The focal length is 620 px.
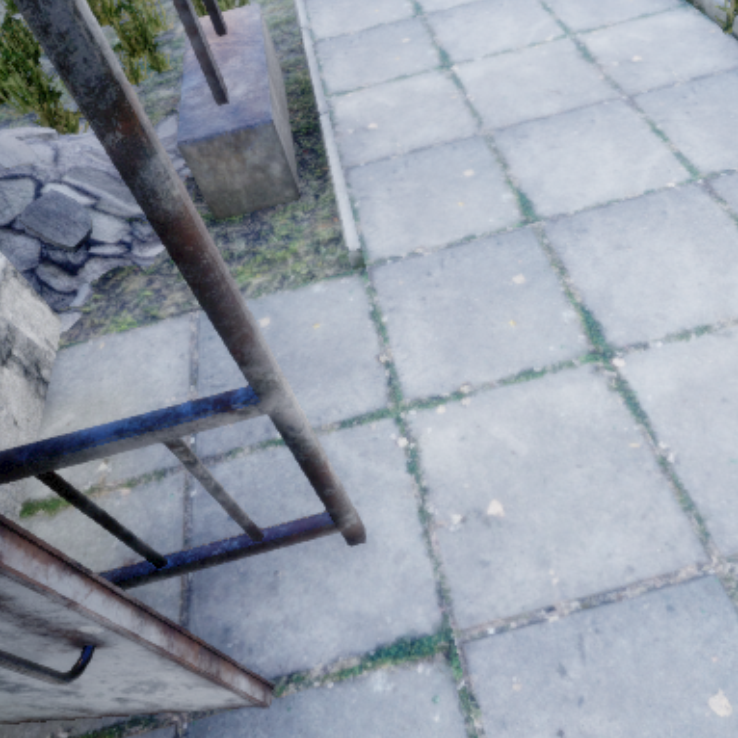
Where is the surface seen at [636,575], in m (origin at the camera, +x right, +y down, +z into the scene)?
(0.99, 0.75, 2.27)

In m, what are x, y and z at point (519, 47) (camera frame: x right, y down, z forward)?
(1.20, -2.56, 4.63)

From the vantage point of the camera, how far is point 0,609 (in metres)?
1.31

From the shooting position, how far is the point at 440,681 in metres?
2.22

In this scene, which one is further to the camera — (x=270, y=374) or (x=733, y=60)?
(x=733, y=60)

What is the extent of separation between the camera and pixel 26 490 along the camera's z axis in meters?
3.08

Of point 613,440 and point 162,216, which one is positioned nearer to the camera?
point 162,216

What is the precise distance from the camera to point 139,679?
1.83 m

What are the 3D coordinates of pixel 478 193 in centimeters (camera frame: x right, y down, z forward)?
(68, -109, 368)

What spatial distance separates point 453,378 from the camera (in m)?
2.93

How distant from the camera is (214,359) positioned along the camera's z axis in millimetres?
3322

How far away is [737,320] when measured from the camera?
2.79m

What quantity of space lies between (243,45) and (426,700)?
160 inches

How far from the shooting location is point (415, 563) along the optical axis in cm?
247

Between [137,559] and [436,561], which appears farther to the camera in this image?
[137,559]

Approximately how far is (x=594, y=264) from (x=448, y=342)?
91cm

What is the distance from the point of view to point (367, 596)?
2.44 meters

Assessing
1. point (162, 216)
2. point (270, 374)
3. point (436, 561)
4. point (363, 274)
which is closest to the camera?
point (162, 216)

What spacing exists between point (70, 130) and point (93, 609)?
184 inches

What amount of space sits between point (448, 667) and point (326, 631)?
469 mm

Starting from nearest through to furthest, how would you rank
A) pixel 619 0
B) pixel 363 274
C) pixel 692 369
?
1. pixel 692 369
2. pixel 363 274
3. pixel 619 0

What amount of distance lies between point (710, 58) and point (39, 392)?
15.7 ft

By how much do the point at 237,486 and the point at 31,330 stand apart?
1526 millimetres
